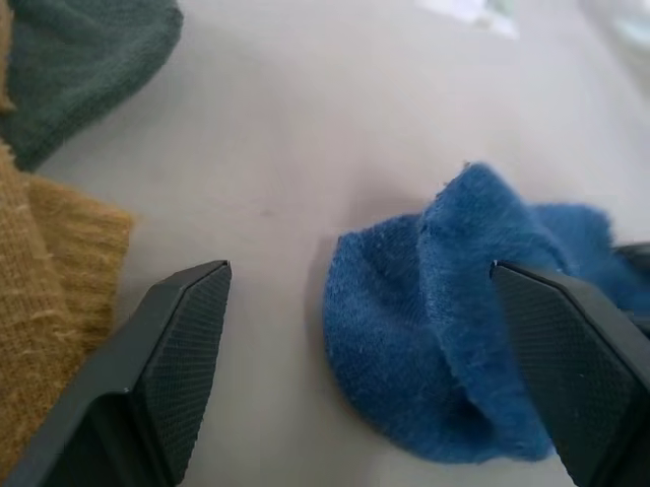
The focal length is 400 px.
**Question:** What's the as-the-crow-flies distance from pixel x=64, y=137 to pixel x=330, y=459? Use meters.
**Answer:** 0.105

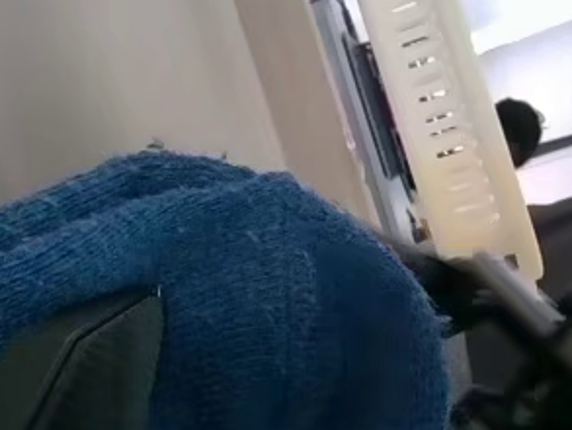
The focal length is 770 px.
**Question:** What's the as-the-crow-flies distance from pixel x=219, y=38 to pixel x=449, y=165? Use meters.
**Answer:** 0.138

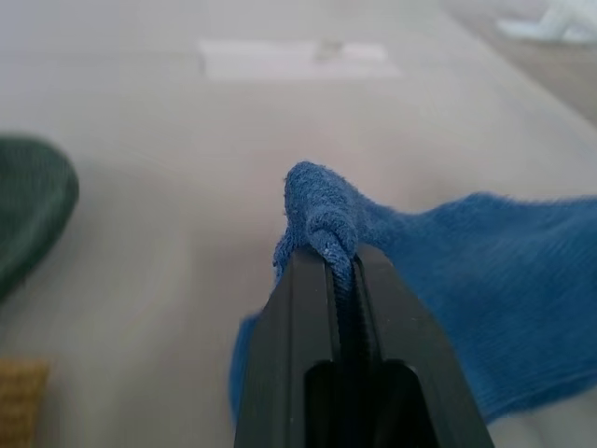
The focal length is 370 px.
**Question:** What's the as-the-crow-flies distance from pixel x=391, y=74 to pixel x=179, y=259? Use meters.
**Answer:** 0.265

